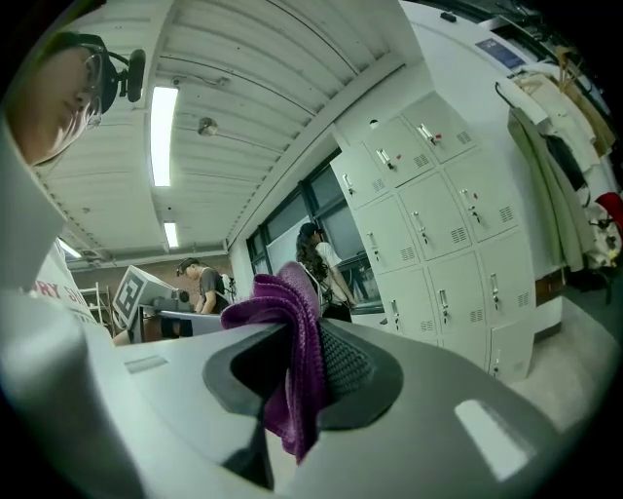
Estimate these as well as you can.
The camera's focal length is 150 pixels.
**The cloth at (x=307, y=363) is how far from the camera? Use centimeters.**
8.9

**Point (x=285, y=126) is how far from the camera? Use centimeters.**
159.7

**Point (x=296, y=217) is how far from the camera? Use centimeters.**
262.9

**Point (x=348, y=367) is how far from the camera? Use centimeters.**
6.5

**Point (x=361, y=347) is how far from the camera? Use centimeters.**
6.4

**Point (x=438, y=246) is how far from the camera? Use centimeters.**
64.3

